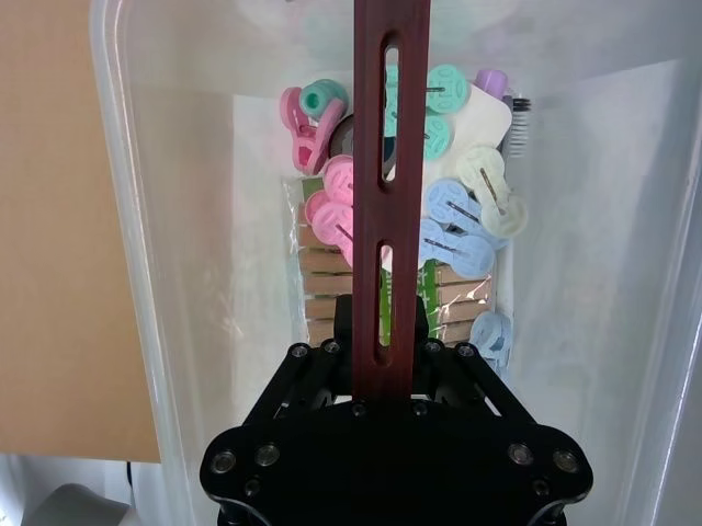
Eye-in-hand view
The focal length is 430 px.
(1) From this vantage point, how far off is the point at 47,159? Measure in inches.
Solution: 13.6 in
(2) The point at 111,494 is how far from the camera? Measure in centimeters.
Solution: 58.9 cm
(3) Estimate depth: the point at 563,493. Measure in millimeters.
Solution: 101 mm
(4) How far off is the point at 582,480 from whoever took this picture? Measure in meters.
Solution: 0.104 m
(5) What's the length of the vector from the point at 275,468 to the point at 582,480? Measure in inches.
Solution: 3.0 in
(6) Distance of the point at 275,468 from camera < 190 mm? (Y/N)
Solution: Y
